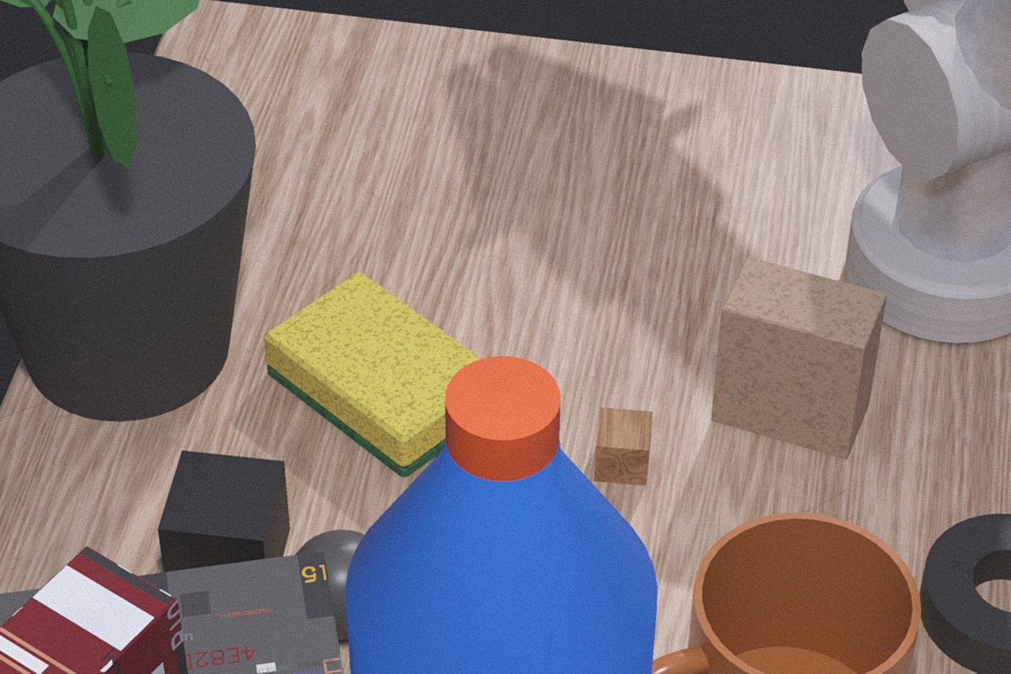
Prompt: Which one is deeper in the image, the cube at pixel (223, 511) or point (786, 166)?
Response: point (786, 166)

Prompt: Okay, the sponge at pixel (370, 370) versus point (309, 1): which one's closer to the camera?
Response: sponge at pixel (370, 370)

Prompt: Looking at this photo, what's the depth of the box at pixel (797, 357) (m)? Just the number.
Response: 1.011

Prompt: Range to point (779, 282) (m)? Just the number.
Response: 1.019

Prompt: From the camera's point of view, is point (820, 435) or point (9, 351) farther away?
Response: point (9, 351)

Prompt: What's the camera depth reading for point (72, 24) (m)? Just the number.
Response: 0.951

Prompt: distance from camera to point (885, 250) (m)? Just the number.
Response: 1.082

